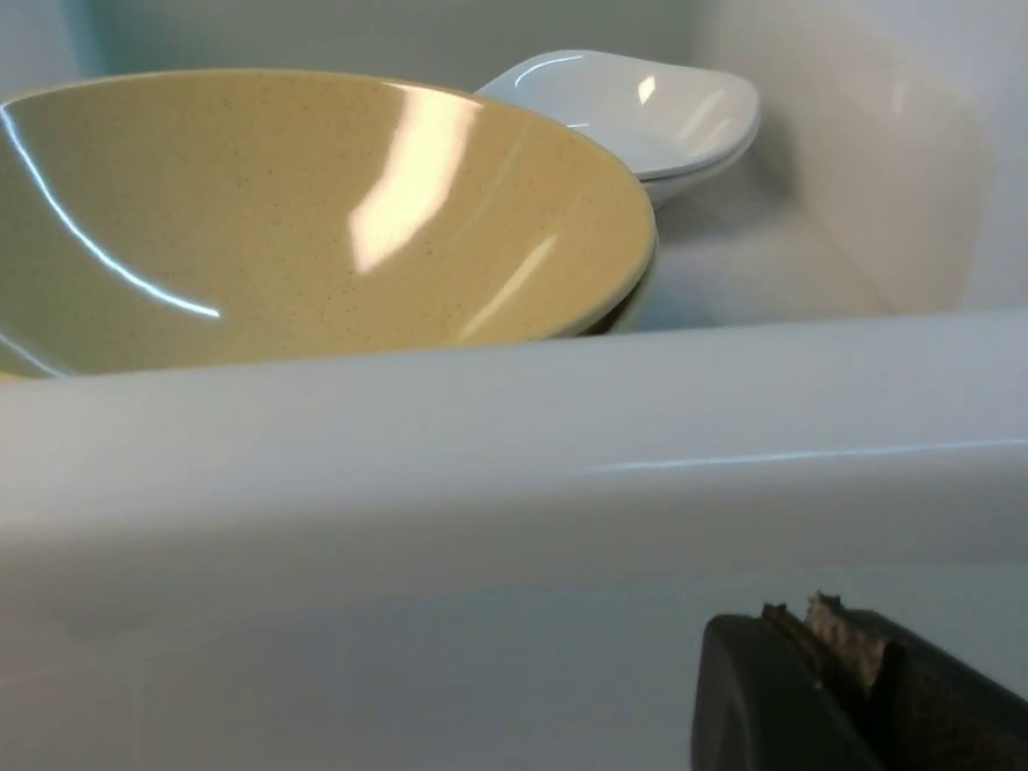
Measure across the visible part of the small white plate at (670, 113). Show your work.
Actual span ≈ 13.0 cm
Edge pixels: (478, 91), (752, 137)
Apparent span = √((752 − 478)² + (137 − 91)²) = 278 px
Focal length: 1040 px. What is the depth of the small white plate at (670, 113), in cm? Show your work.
Depth = focal length × actual span / apparent span = 1040 × 13.0 / 278 = 48.6 cm
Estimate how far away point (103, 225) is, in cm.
34.5
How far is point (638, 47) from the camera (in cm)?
58.7
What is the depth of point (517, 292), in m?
0.322
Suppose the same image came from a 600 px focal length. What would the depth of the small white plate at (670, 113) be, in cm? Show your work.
Depth = focal length × actual span / apparent span = 600 × 13.0 / 278 = 28.1 cm
